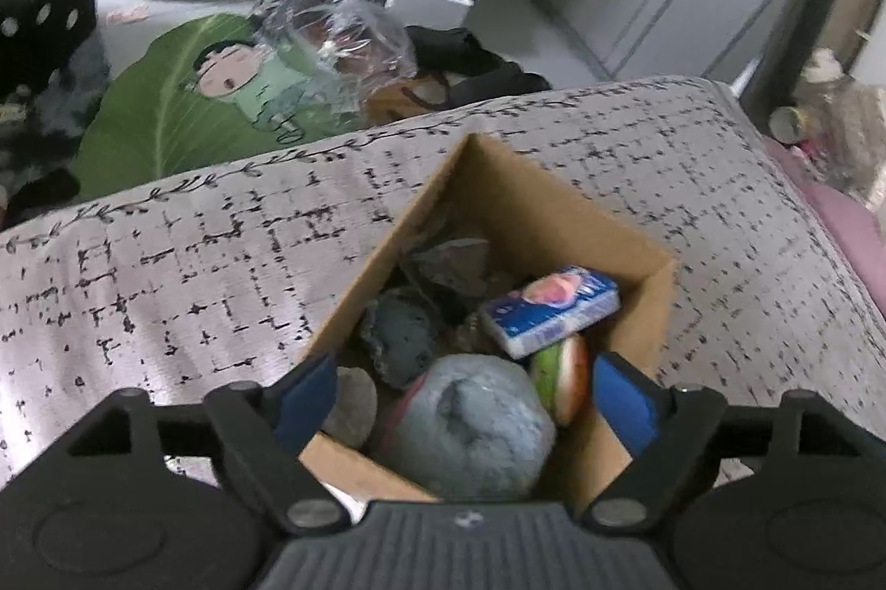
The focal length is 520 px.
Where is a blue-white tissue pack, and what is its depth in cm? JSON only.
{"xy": [548, 309], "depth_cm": 28.7}
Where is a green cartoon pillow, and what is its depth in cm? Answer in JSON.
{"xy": [208, 99], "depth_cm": 88.1}
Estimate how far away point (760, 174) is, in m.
0.547
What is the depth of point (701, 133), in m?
0.545
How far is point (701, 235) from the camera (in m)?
0.461
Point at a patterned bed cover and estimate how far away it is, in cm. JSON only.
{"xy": [124, 274], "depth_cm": 26.1}
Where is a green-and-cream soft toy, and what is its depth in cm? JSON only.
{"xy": [562, 375], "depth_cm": 27.8}
